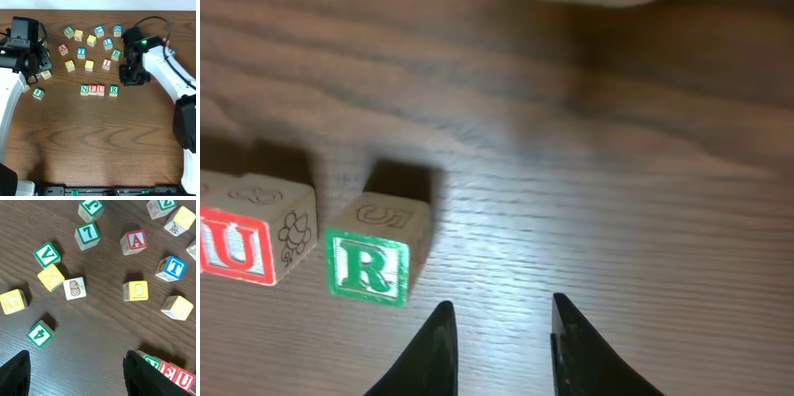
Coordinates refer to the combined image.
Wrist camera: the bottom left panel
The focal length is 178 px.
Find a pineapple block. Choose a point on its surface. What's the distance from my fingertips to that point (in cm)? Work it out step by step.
Where the fingertips would meet: at (73, 360), depth ≈ 9.5 cm
Pineapple block: at (74, 289), depth ≈ 26.6 cm
Forward = object depth - fingertip depth = 26.6 - 9.5 = 17.1 cm
Right of the fingertips ≈ 0.0 cm
Down from the fingertips ≈ -4.8 cm
Distance = √(forward² + right² + down²) = √(17.1² + 0.0² + (-4.8)²) = 17.8 cm
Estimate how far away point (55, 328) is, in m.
0.292
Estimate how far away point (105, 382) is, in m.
0.296
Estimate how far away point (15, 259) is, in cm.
29.0
